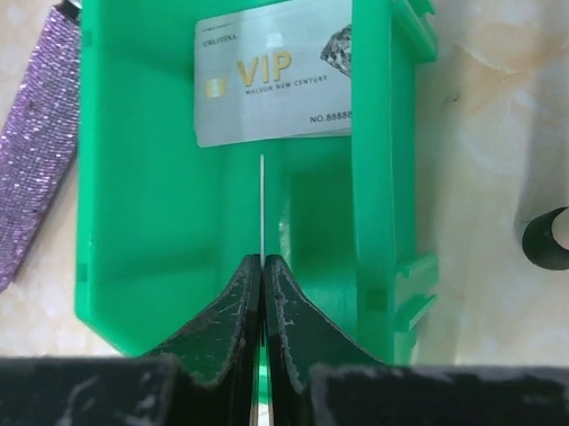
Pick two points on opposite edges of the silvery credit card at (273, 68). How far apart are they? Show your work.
Actual size ≈ 5.6 cm
Endpoints: (268, 6), (279, 136)
Apparent size = √((279 − 268)² + (136 − 6)²) = 130 px
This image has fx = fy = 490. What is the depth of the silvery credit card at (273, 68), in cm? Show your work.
Depth = focal length × actual size ÷ apparent size = 490 × 5.6 ÷ 130 = 21.1 cm
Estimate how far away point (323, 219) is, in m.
0.218
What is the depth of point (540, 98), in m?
0.183
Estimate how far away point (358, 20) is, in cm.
13.4
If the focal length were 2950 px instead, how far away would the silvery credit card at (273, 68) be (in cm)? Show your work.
Depth = focal length × actual size ÷ apparent size = 2950 × 5.6 ÷ 130 = 127.1 cm
